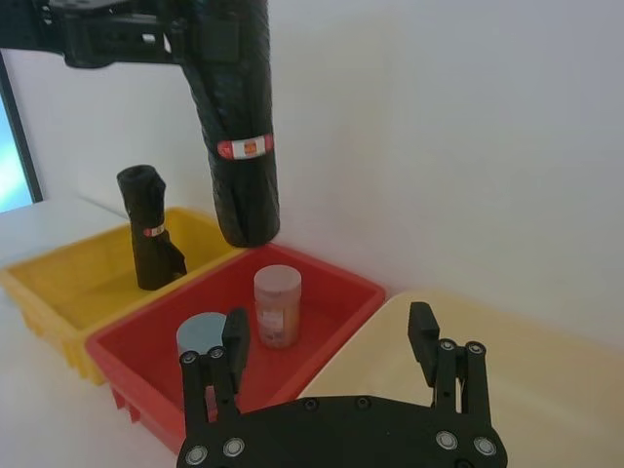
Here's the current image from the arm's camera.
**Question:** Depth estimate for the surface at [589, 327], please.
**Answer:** 0.340 metres

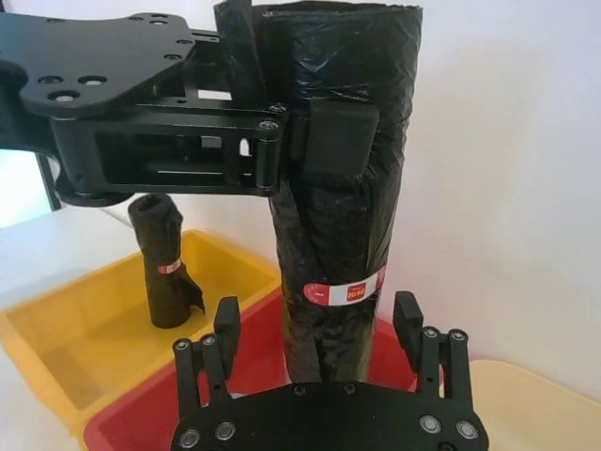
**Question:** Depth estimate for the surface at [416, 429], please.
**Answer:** 0.085 metres

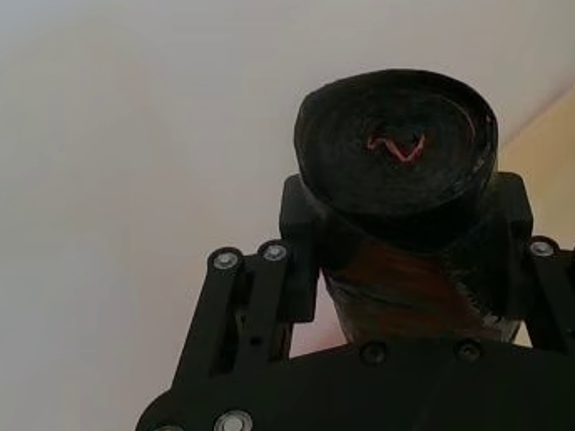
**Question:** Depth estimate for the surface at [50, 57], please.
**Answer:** 0.282 metres

